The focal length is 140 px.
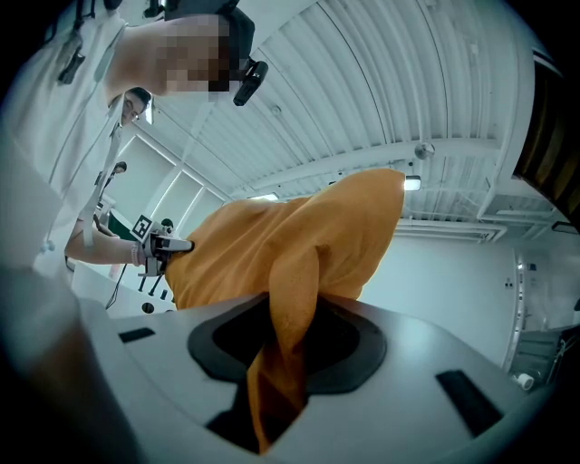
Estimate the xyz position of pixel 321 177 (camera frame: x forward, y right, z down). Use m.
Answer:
(2.252, 0.517, -0.866)

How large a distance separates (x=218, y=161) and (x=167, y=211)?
2045mm

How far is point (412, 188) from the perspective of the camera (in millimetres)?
1257

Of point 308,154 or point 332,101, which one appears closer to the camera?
point 332,101

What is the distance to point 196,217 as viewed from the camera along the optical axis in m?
3.616

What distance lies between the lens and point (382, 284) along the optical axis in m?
2.002

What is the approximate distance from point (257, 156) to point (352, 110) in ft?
5.740

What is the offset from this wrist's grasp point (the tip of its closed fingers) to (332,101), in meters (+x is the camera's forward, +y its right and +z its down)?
(1.026, 0.446, -1.401)

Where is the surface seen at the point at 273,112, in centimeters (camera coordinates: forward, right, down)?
(140.0, -22.1, -141.9)

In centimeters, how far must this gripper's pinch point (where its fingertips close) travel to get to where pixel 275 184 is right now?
265.6

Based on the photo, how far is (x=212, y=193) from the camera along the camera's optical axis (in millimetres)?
3906

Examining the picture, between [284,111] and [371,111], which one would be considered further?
[284,111]

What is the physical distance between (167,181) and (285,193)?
10.851 feet

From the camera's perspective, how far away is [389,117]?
39.76 inches

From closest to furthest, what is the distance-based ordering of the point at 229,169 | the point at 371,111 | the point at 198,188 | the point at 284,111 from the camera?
1. the point at 371,111
2. the point at 284,111
3. the point at 229,169
4. the point at 198,188

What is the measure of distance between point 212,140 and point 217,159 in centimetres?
46.6

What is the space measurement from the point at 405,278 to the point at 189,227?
17.113 feet

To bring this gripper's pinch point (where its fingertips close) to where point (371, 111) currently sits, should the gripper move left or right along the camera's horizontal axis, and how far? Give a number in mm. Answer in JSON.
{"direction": "right", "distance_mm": 846}

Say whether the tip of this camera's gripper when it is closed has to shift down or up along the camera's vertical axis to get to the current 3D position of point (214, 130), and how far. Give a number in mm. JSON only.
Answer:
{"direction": "up", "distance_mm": 1823}

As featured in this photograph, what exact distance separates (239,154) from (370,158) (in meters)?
2.301

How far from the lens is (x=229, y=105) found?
1.488 metres

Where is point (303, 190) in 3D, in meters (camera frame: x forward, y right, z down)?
(2.802, 0.250, -0.768)

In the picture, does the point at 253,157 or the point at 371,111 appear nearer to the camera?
the point at 371,111

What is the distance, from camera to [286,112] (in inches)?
55.63

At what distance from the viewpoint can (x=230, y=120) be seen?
5.718 feet

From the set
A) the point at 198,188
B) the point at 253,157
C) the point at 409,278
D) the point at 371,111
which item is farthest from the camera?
the point at 198,188

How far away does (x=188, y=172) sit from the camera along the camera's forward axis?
3268 mm
